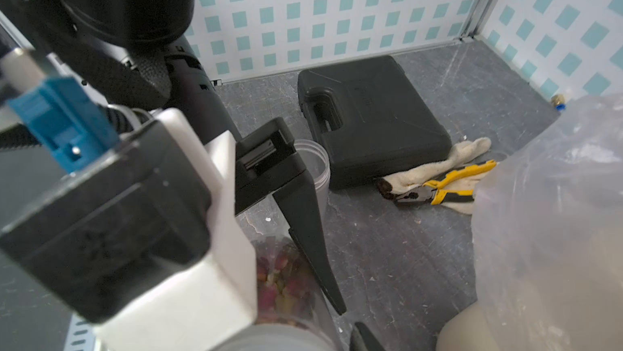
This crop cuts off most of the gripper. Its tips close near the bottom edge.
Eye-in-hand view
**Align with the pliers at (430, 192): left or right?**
right

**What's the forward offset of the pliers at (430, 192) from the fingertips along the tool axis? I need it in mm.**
301

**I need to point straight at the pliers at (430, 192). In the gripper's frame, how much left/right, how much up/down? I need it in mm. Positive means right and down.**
233, 95

